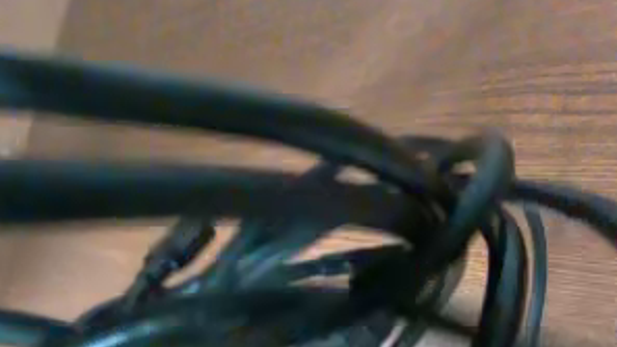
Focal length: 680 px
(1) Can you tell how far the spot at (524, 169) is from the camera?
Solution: 355 mm
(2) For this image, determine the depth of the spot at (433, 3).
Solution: 443 mm
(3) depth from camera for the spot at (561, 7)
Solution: 367 mm
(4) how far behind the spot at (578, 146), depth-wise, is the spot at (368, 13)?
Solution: 155 mm
